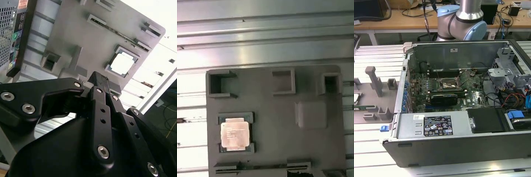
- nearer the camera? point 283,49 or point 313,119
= point 313,119
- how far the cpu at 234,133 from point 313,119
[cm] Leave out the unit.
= 16
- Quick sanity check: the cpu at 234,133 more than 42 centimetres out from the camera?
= no
